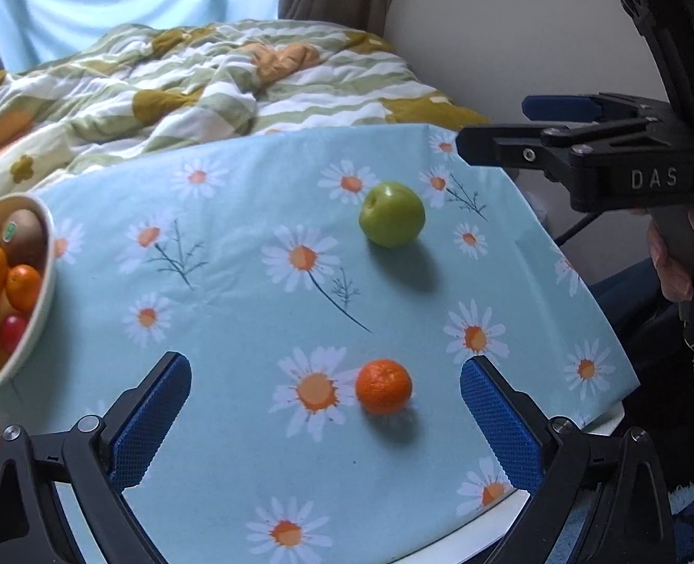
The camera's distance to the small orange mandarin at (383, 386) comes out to 18.8 centimeters.
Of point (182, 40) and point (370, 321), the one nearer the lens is point (370, 321).
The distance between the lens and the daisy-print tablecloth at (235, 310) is 22.1 centimeters.
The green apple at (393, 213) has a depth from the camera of 23.8 centimeters.
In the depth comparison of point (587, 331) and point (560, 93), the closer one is point (587, 331).
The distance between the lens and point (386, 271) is 26.2 centimeters.
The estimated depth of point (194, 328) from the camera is 20.8 centimeters.
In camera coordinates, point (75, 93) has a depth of 50.1 centimeters.
